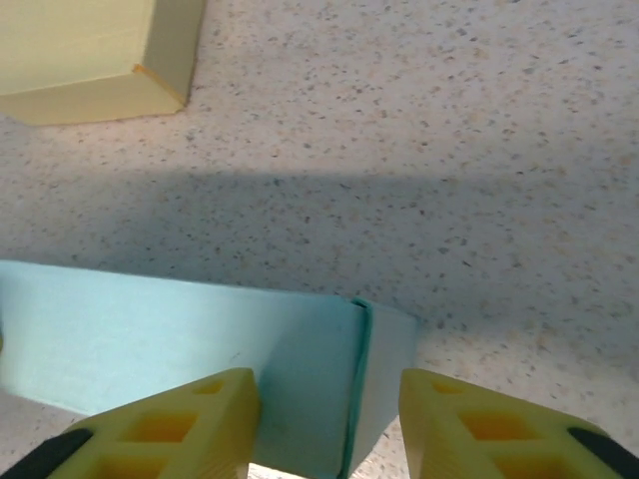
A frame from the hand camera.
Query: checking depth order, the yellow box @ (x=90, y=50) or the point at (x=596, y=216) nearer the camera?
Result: Going with the point at (x=596, y=216).
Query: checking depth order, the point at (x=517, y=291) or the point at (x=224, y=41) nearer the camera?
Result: Going with the point at (x=517, y=291).
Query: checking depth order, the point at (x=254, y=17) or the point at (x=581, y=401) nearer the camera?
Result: Going with the point at (x=581, y=401).
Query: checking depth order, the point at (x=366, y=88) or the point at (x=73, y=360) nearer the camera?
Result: Going with the point at (x=73, y=360).
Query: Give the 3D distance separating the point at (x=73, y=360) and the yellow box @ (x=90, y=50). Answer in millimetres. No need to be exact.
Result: The distance is about 197mm.
